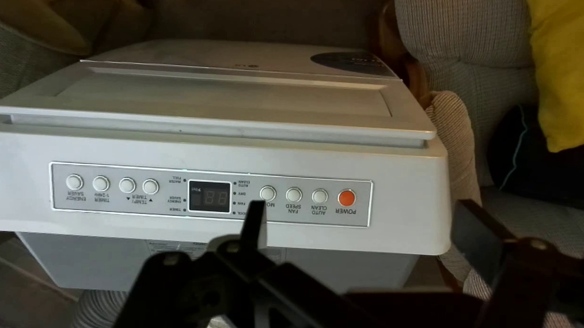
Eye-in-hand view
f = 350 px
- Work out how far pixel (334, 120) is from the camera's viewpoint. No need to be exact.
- Approximately 14 in.
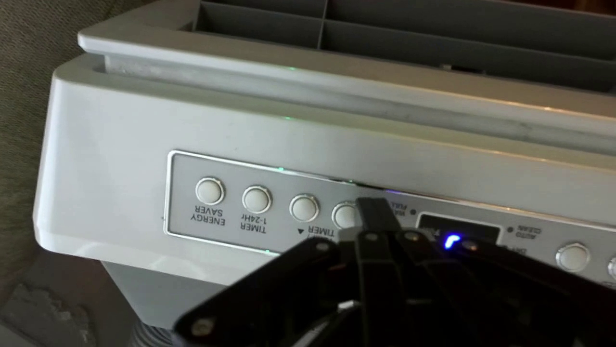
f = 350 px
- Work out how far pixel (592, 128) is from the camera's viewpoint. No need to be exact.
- Approximately 7 in.
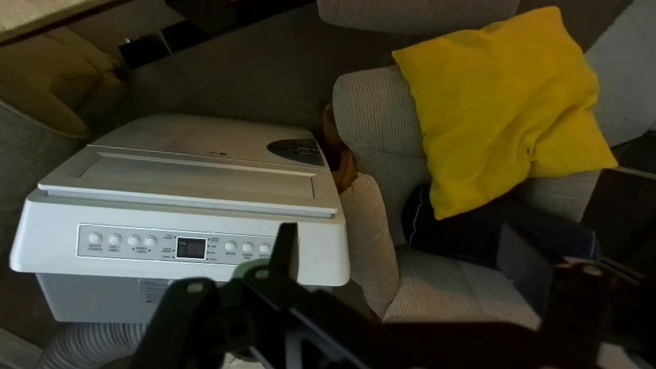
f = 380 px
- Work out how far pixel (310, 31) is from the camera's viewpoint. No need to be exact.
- Approximately 48 in.
